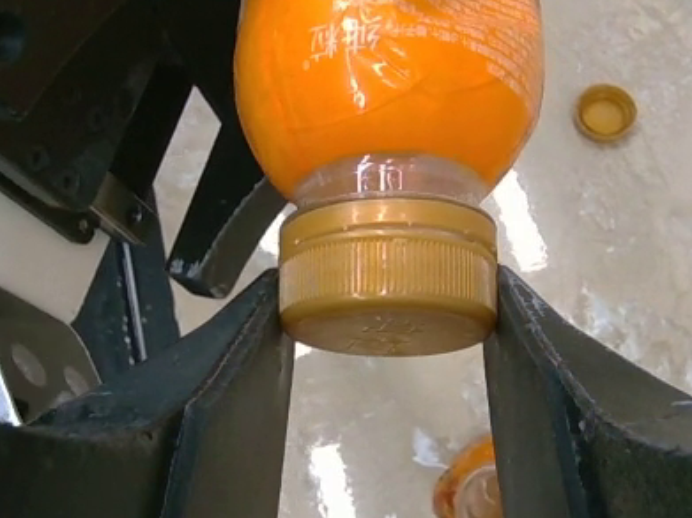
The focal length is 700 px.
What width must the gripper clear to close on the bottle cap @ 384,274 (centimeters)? 3.7 centimeters
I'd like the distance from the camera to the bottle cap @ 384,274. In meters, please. 0.111 meters
